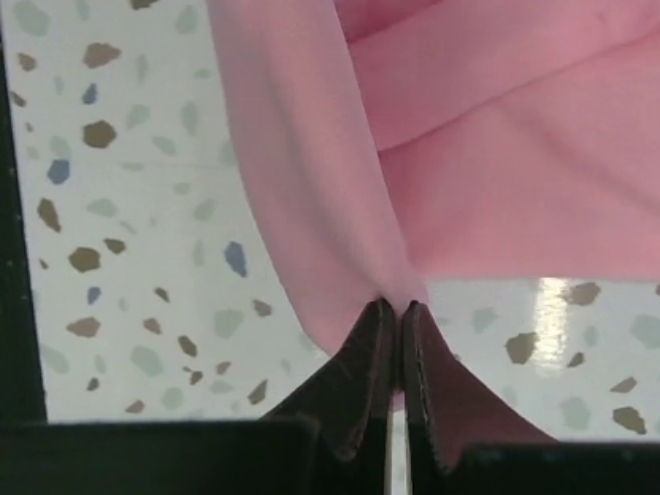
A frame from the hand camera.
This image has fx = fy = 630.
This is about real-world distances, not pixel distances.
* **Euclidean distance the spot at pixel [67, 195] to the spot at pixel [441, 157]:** 20 cm
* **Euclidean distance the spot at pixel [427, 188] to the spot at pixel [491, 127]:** 4 cm
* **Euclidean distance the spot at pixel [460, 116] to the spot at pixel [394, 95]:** 3 cm
